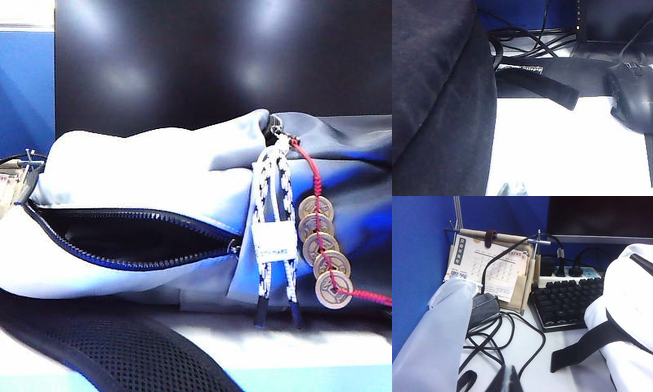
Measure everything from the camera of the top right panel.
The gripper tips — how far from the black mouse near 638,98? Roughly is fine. 28 cm.
